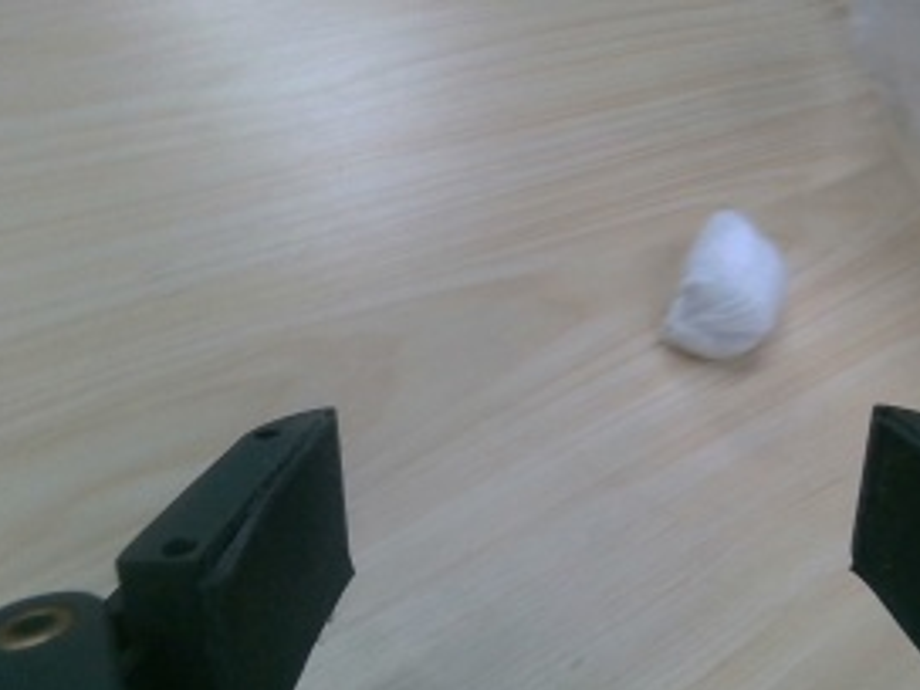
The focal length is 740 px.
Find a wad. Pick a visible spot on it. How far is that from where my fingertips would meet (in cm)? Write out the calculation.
Where the fingertips would meet: pixel (593, 455), depth ≈ 11.4 cm
Wad: pixel (728, 285), depth ≈ 18.9 cm
Forward = object depth − fingertip depth = 18.9 − 11.4 = 7.5 cm
Right of the fingertips ≈ 4.1 cm
Down from the fingertips ≈ -3.9 cm
Total distance = √(forward² + right² + down²) = √(7.5² + 4.1² + (-3.9)²) = 9.4 cm
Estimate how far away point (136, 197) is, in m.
0.209
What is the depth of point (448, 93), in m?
0.260
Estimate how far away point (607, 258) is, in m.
0.222
